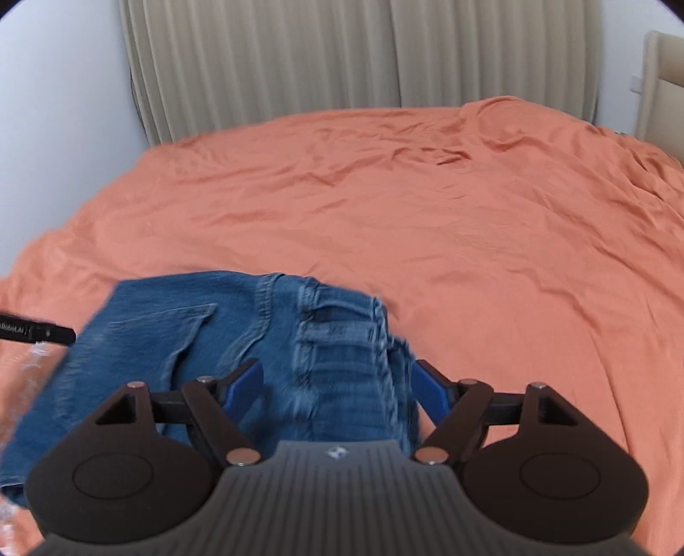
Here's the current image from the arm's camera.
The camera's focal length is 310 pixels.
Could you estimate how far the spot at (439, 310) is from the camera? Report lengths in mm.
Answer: 248mm.
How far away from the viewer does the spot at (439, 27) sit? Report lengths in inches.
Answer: Its depth is about 40.0in.
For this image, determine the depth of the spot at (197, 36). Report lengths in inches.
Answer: Depth: 40.8in.
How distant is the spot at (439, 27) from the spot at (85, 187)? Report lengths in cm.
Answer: I'd say 171.3cm.
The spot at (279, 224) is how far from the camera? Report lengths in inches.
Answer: 14.9in.
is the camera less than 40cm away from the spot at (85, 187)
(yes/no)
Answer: no
